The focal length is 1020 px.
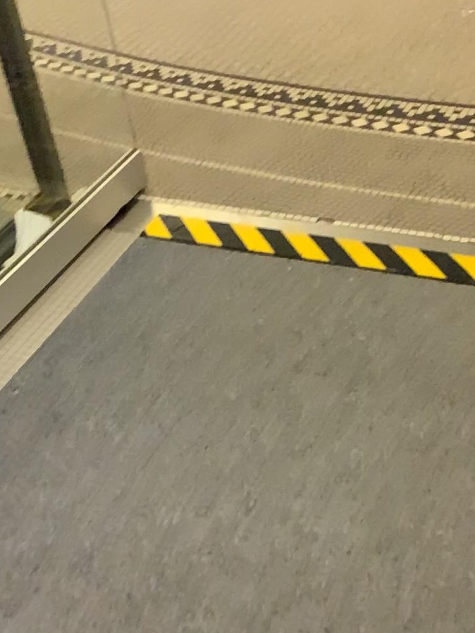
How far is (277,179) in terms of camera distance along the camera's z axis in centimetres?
276

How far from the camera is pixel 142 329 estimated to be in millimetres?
2309

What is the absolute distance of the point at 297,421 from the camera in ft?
6.57

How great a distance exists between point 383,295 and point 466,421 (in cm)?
45

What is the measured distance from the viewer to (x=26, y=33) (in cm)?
390

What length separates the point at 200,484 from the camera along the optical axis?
75.0 inches

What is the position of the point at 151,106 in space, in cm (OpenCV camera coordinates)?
(-27, -66, 321)

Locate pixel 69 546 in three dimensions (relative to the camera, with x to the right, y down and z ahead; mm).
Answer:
(-295, 406, 1825)

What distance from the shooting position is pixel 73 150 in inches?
119

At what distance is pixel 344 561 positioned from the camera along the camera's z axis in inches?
67.5

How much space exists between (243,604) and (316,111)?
69.2 inches

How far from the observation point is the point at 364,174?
272 cm

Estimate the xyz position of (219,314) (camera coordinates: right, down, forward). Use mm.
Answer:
(-40, -4, 2316)

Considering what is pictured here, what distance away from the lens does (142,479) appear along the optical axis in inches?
76.2
